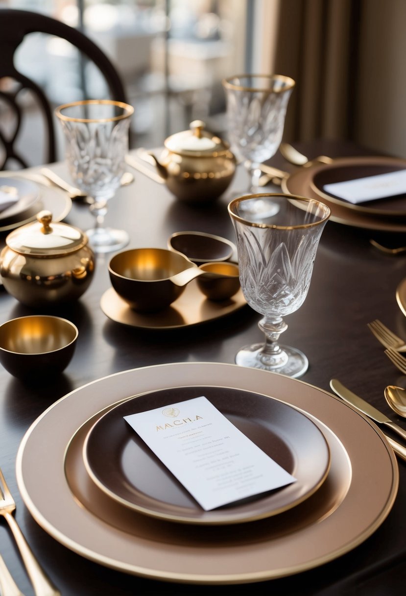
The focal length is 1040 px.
**Question:** From this photo, how wide is the crystal wine glass at pixel column 276, row 270 (metres)? Round it. Leave out the unit.
**Answer:** 0.07

**Question:** The gold-rimmed charger plate at pixel column 209, row 544 or the gold saucer, which one's closer?
**Answer:** gold-rimmed charger plate

**Question:** Tell me: the dark brown salad plate at pixel column 167, row 493 or the crystal wine glass at pixel column 276, row 270, which is nearer the camera?
**Answer:** dark brown salad plate

**Question:** Work out how long the dark brown salad plate at pixel column 167, row 493 is. (in metres) Round it. Leave out the unit.
**Answer:** 0.21

